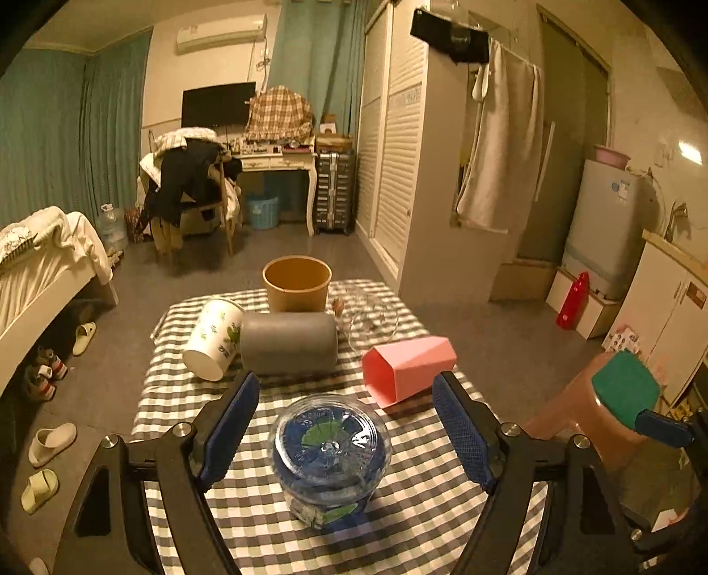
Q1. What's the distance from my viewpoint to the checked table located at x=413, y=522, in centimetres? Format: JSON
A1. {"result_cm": 16.2}

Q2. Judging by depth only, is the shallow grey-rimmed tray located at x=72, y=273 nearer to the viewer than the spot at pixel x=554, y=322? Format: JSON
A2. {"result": null}

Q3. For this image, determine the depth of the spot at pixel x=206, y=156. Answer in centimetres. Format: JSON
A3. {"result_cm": 124.1}

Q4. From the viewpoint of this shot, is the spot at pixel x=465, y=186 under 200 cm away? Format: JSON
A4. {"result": true}

